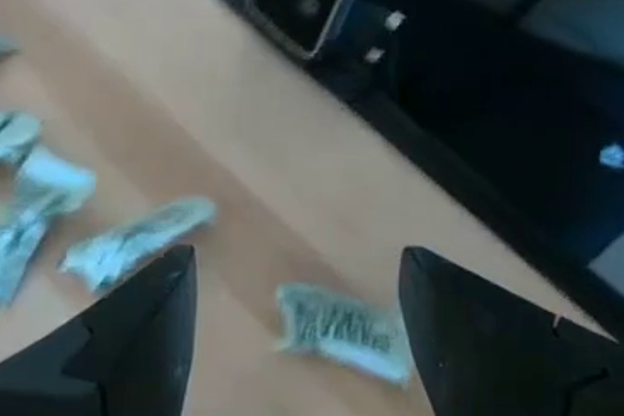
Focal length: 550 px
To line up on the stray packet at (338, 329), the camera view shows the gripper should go down.
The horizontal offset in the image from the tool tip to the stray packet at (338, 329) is 1.7 centimeters to the right.
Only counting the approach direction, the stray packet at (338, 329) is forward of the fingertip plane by 4.9 centimeters.
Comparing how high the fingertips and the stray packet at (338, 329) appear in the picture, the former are higher.
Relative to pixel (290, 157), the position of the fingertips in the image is lower.
